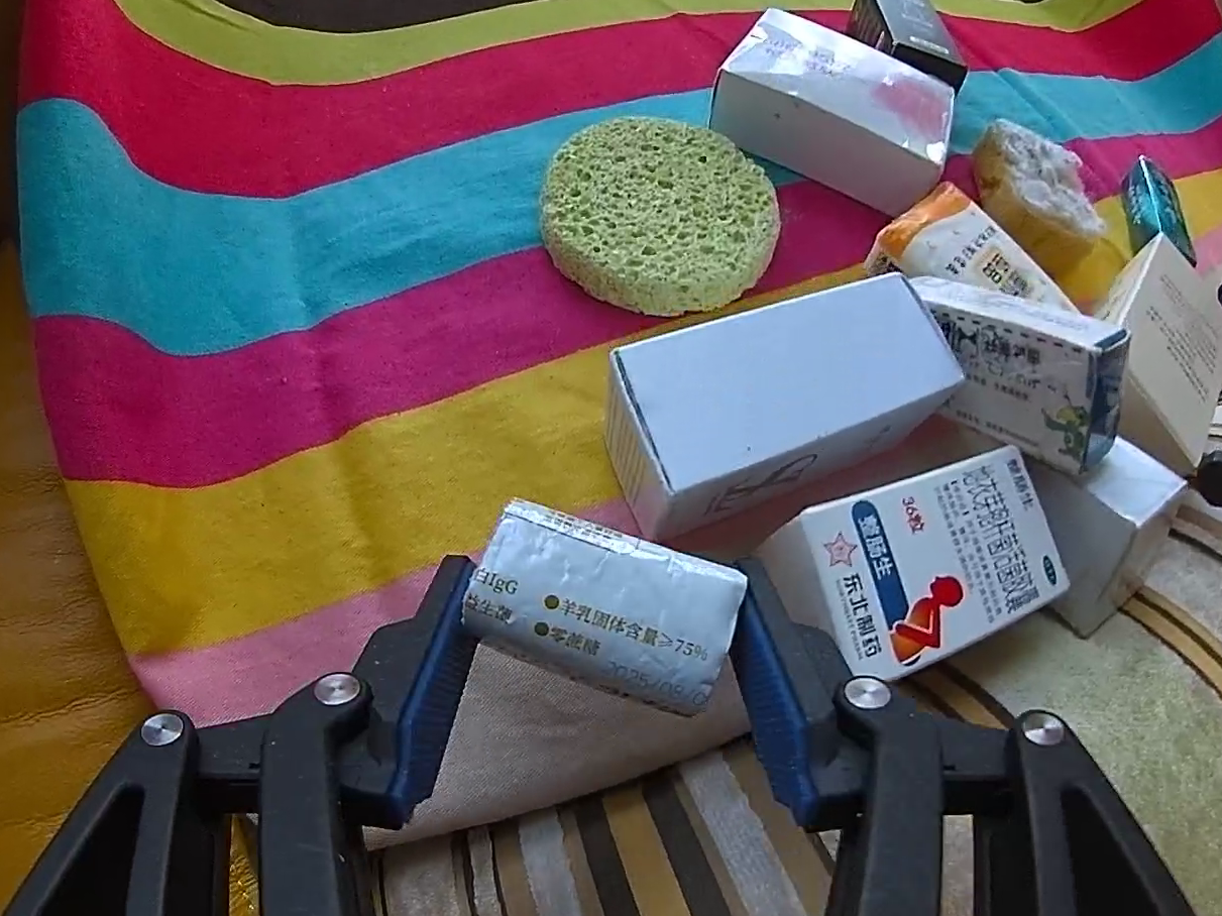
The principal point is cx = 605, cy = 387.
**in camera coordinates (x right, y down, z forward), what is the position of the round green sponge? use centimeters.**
(1.8, -6.0, 18.5)

